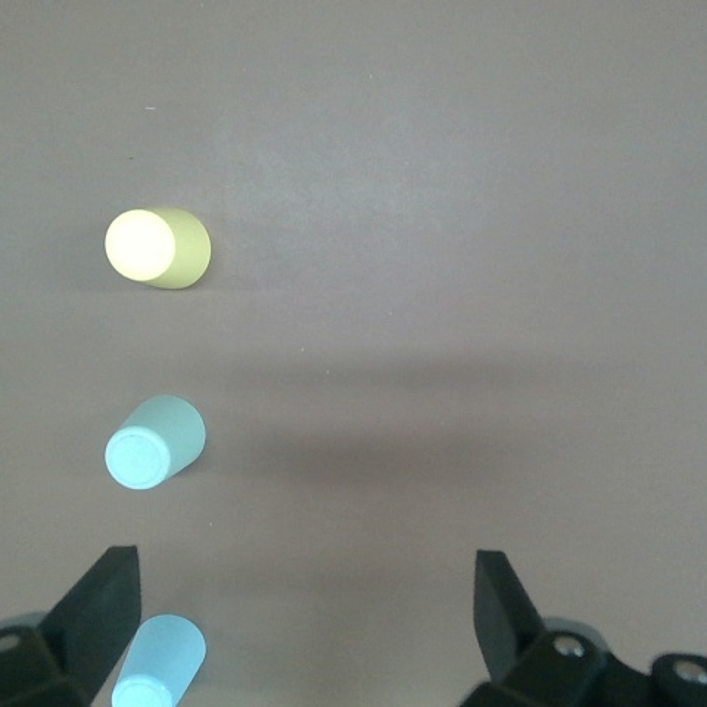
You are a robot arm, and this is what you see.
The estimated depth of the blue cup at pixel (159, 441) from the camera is 19 inches.
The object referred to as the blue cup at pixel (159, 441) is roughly 4 inches long.
